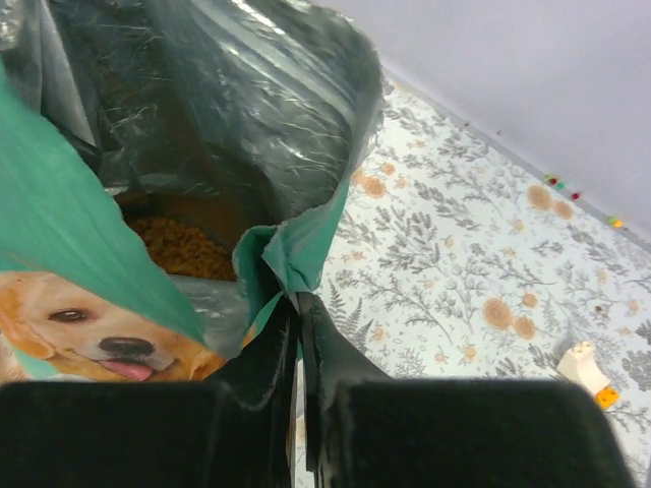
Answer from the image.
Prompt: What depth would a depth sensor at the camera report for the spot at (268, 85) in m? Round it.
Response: 0.16

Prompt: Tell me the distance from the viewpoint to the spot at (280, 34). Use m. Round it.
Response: 0.15

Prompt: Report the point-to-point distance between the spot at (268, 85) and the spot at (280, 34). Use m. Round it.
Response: 0.02

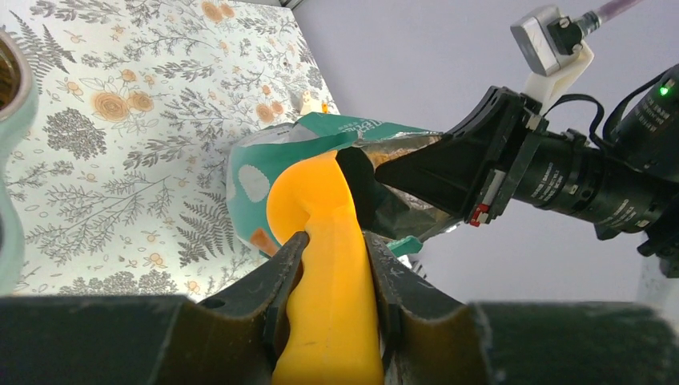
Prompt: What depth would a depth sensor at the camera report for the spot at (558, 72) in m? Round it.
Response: 0.23

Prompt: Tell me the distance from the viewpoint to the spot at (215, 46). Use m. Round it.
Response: 0.60

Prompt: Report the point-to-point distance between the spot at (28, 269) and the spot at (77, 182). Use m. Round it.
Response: 0.10

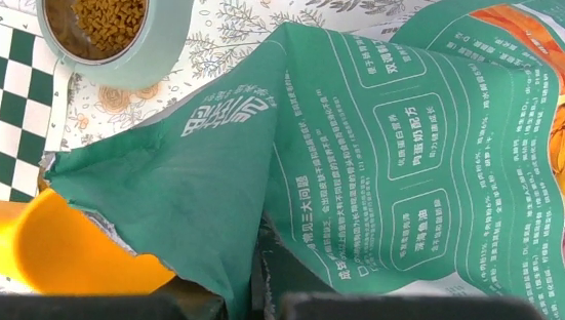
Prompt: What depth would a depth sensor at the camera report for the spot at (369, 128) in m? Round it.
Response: 0.18

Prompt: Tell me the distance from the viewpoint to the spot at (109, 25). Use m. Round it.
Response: 0.43

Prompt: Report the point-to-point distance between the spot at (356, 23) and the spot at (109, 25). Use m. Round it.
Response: 0.24

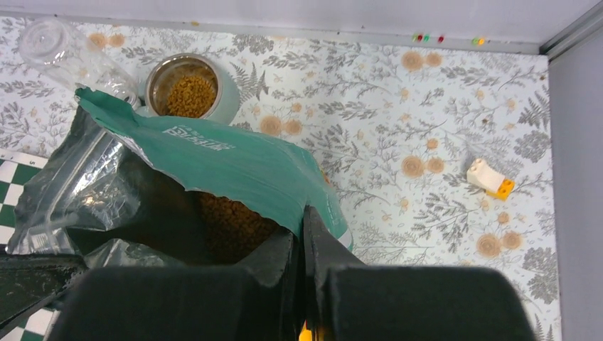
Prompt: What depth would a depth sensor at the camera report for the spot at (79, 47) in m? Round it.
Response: 0.38

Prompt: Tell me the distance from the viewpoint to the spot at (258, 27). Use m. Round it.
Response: 0.60

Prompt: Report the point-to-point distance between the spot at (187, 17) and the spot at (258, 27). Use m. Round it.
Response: 0.14

